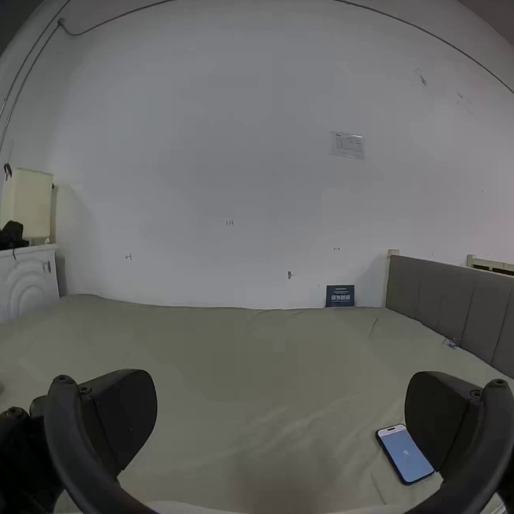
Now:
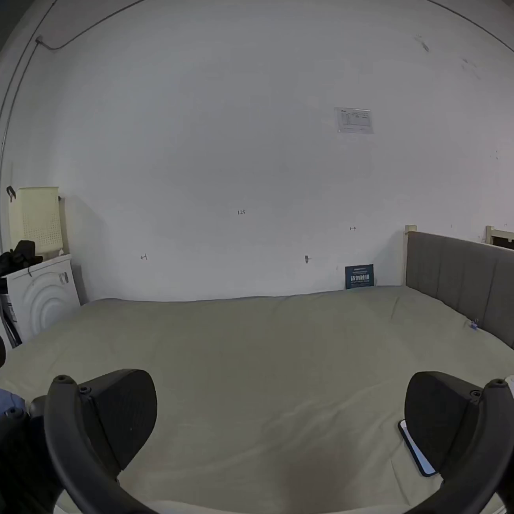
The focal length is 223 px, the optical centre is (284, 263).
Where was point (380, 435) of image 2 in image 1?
[357, 444]
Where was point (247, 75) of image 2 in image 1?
[251, 91]
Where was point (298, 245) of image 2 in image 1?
[282, 260]
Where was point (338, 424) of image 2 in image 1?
[313, 432]
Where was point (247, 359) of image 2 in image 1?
[223, 364]
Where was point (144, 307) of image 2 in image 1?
[123, 306]
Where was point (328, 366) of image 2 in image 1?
[304, 376]
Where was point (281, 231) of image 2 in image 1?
[266, 245]
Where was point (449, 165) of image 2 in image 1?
[435, 194]
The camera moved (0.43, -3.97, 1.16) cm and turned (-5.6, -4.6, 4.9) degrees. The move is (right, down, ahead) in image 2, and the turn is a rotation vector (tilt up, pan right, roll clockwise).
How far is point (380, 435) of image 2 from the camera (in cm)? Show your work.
Match in image 1: (357, 444)
Lens distortion: too large to triangulate
Depth by eye ≈ 33.4 cm
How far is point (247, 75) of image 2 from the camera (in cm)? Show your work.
Match in image 1: (251, 91)
Lens distortion: too large to triangulate
Depth by eye ≈ 99.2 cm
